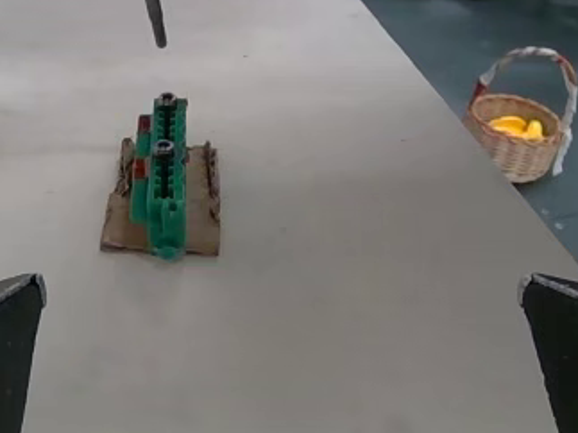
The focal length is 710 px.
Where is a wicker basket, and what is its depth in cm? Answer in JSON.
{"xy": [525, 161], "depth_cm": 129.5}
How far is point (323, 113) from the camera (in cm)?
20.6
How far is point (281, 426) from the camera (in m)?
0.129
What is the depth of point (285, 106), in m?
0.207
